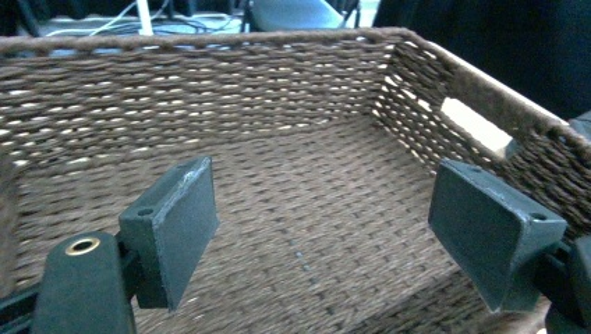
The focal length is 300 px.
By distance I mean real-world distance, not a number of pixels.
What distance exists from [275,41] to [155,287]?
0.24 meters

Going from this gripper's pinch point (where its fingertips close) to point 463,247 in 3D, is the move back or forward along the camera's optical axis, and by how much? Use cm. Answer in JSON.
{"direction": "back", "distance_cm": 2.9}

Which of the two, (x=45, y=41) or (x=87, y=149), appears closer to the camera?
(x=45, y=41)

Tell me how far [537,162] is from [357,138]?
0.17m

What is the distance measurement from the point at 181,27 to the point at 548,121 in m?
2.04

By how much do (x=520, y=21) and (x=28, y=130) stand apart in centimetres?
155.4

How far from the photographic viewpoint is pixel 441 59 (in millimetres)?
293

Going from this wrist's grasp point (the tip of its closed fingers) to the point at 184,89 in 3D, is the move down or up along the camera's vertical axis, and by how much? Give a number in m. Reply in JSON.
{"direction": "up", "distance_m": 0.075}

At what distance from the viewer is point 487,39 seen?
4.263ft

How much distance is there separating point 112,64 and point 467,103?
0.987 feet

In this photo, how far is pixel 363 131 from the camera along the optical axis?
0.38 m

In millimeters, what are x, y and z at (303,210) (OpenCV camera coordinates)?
(7, 40, 281)

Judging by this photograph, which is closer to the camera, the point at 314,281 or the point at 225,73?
the point at 314,281

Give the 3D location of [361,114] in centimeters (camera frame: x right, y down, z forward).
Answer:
(8.6, -6.9, 39.6)

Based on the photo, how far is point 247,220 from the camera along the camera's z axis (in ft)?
0.87

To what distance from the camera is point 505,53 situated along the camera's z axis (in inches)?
49.57

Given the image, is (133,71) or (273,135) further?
(273,135)

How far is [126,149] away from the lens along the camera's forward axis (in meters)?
0.28

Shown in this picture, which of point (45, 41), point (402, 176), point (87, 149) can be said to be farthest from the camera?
point (402, 176)

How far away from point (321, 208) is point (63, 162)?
0.23 metres

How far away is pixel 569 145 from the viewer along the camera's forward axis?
8.73 inches

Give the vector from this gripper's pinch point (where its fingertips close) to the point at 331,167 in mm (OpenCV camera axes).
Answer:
(28, -7, 210)

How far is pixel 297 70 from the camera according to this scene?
0.30 m

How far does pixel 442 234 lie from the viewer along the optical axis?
0.10m

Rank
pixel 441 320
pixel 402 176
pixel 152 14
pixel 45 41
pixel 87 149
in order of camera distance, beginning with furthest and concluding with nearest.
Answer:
1. pixel 152 14
2. pixel 402 176
3. pixel 87 149
4. pixel 441 320
5. pixel 45 41

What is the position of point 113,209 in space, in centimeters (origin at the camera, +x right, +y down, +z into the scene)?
(-15.1, 3.5, 24.9)

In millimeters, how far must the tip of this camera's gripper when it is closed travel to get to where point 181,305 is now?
157
